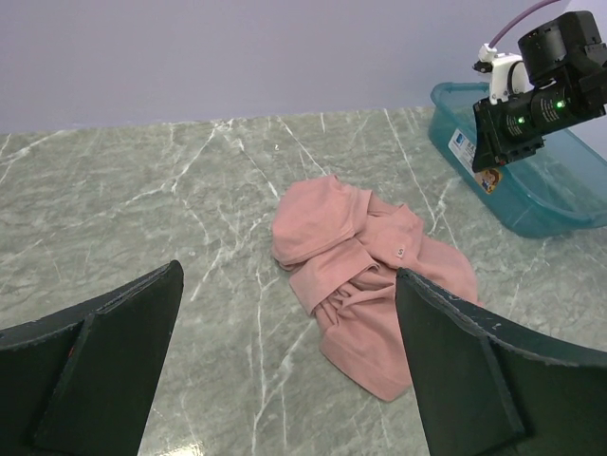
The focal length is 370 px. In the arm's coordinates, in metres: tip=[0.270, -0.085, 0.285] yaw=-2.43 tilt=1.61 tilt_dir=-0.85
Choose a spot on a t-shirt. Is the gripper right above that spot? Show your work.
T-shirt: pixel (365, 275)
Spot straight below the gripper: (242, 436)
Error right in the image ≈ 0.115 m
Error up in the image ≈ 0.155 m
Image right, in the arm's axes = (cos(yaw), sin(yaw)) = (cos(-2.43), sin(-2.43)) = (-0.757, -0.653)
Image up, in the arm's axes = (-sin(yaw), cos(yaw)) = (0.653, -0.757)
Move = error right × image right + error up × image up = 0.115 × (-0.757, -0.653) + 0.155 × (0.653, -0.757) = (0.014, -0.192) m
Target = tip + move = (0.270, -0.085) + (0.014, -0.192) = (0.284, -0.277) m
Length of the move = √(0.014² + (-0.192)²) = 0.193 m
Lined up (within 0.02 m)? 0.193 ≥ 0.02, so no
